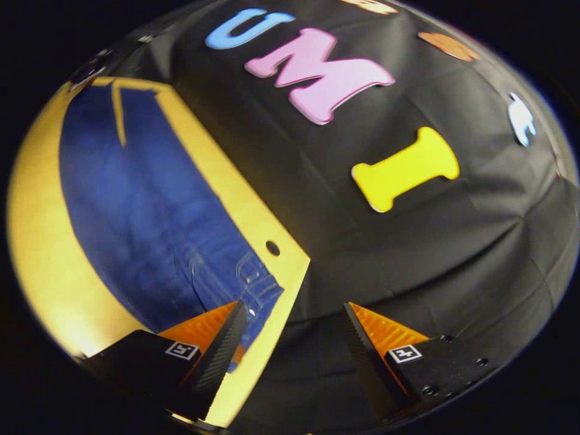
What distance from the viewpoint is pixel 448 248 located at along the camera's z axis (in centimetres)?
41.8

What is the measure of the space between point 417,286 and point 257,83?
2.762 feet

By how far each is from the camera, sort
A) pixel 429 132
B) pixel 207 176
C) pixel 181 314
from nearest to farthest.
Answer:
1. pixel 181 314
2. pixel 429 132
3. pixel 207 176

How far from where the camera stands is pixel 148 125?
1.220 feet

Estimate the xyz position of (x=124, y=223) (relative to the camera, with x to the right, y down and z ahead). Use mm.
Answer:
(-250, 9, 213)

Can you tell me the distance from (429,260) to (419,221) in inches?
5.78

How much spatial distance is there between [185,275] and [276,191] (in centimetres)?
37.9

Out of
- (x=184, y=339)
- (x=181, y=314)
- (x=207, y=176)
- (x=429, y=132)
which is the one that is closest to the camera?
(x=184, y=339)

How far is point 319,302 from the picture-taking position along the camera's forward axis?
0.659 m

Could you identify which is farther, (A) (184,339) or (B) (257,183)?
(B) (257,183)

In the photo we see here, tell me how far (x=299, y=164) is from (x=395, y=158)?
0.821 ft

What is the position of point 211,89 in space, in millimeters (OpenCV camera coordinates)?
(-254, -474, 461)

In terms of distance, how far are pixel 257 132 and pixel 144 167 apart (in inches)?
12.39

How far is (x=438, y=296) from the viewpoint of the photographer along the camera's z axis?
0.418m

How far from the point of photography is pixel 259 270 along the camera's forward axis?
1.376 ft

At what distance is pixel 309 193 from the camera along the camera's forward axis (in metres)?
0.526

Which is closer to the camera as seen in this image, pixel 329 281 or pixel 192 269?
pixel 192 269

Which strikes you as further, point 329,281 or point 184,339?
point 329,281

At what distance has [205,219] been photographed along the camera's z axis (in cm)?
37.8

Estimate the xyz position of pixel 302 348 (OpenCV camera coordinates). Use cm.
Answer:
(4.5, 52.2, 53.7)

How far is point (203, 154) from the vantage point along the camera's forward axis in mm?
530

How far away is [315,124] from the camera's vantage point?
0.431 meters

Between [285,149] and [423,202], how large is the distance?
0.399 meters
